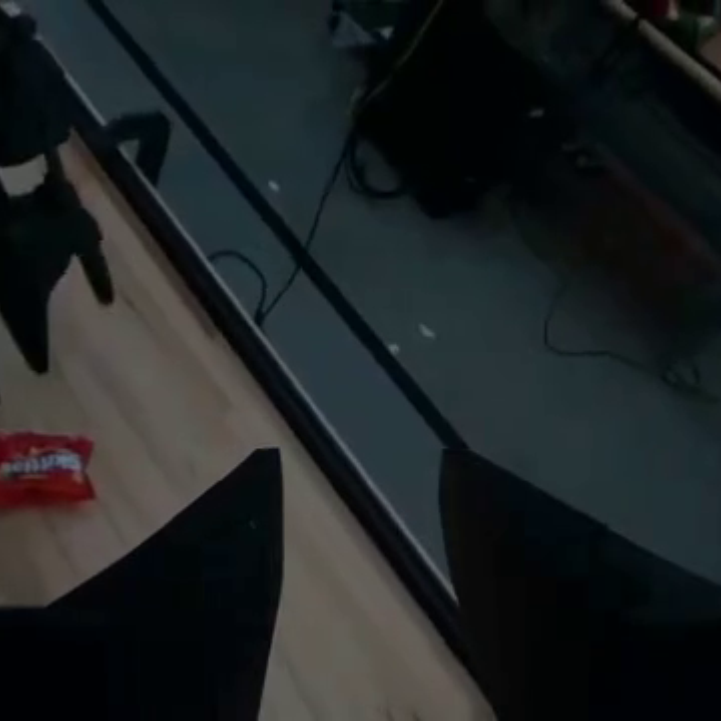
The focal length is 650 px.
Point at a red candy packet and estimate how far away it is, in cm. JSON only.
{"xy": [35, 463], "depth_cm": 47.2}
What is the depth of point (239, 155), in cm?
230.6
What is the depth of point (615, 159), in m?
2.662
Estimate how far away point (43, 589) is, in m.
0.439
